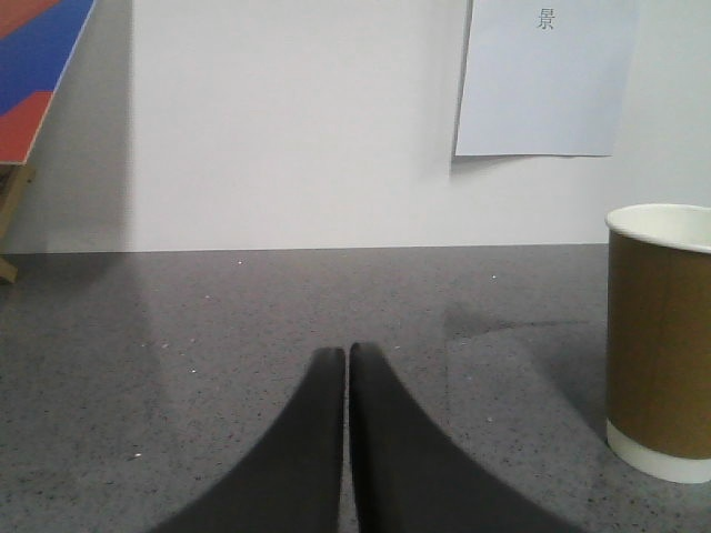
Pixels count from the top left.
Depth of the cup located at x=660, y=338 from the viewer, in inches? Roughly 11 in
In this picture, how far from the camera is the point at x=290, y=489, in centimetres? Roughly 7 cm
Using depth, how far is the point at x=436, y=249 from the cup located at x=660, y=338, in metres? Roughly 0.42 m
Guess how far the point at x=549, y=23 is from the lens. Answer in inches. Roughly 25 in
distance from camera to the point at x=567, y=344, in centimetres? Roughly 44 cm
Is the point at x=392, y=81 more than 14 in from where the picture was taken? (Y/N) Y
